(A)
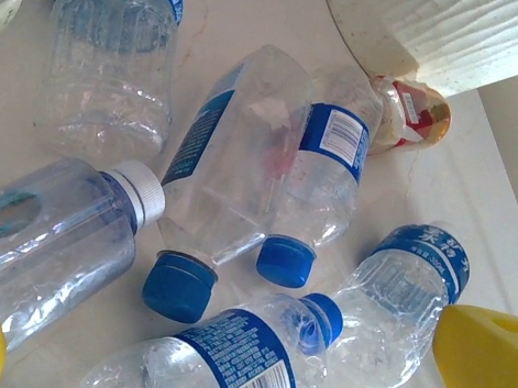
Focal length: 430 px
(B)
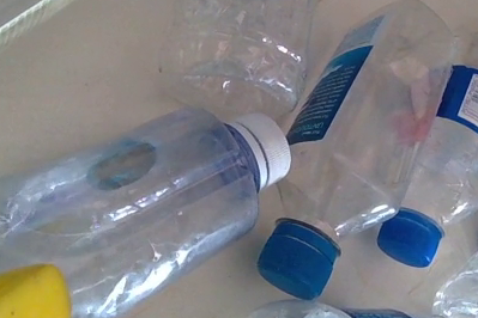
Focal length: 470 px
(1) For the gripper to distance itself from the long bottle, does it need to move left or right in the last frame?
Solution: Left.
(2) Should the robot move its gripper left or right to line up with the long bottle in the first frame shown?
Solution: Left.
